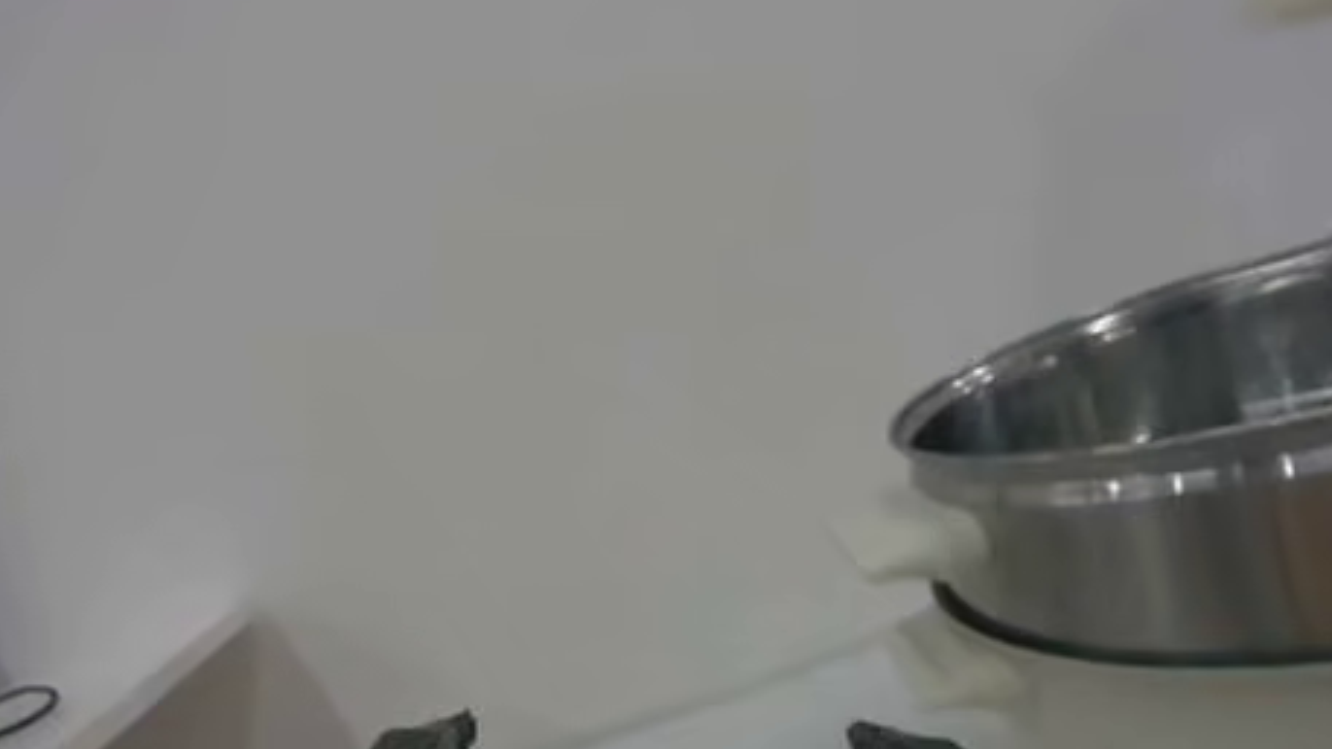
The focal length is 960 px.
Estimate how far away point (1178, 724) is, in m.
0.319
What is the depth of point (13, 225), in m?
0.738
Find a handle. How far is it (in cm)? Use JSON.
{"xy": [910, 537], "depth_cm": 36.9}
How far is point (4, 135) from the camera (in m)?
0.726
